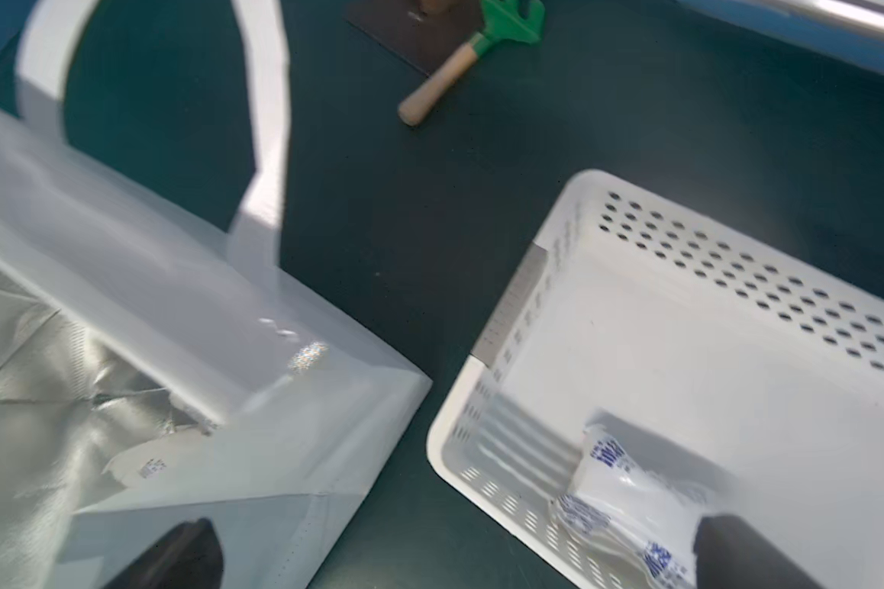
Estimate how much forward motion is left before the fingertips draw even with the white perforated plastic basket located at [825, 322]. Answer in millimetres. 235 millimetres
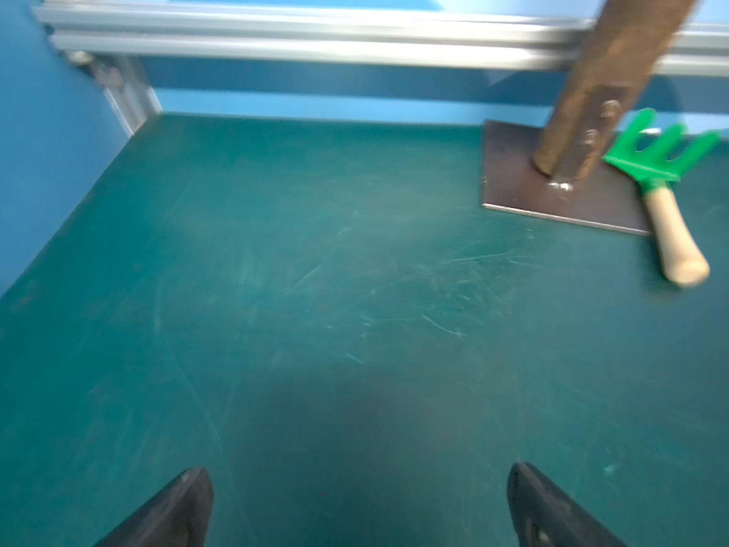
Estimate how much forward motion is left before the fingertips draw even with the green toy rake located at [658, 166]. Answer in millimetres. 227 millimetres
